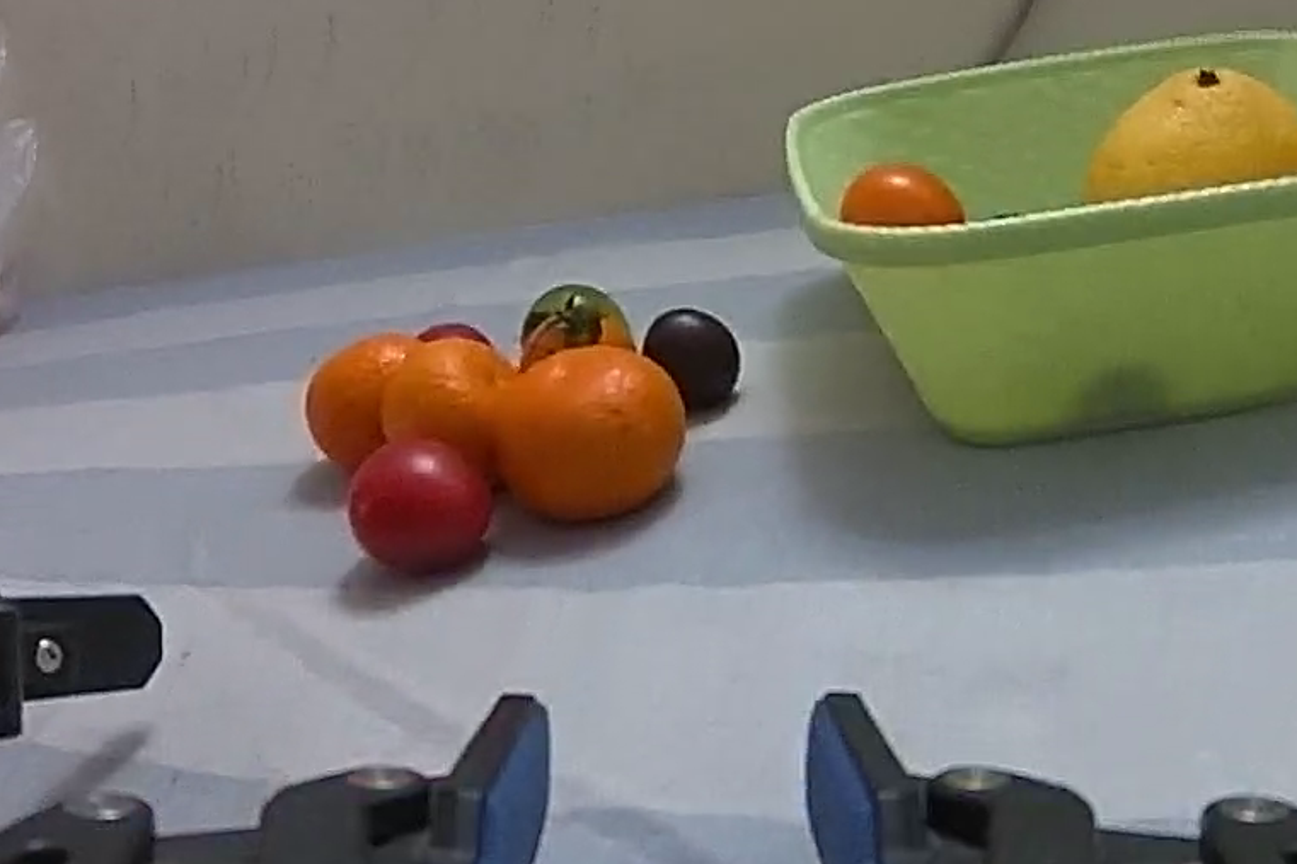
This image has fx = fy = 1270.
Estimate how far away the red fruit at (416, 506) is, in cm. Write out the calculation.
True span ~ 3.1 cm
Endpoints: (346, 506), (491, 506)
Apparent span = 491 - 346 = 145 px
Distance = focal length * true span / apparent span = 1270 * 3.1 / 145 = 27.2 cm
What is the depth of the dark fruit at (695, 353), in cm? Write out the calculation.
True span ~ 2.6 cm
Endpoints: (665, 313), (729, 397)
Apparent span = sqrt((729 - 665)**2 + (397 - 313)**2) = 106 px
Distance = focal length * true span / apparent span = 1270 * 2.6 / 106 = 31.2 cm
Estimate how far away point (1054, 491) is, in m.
0.241
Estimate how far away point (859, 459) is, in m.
0.274
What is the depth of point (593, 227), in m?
0.536
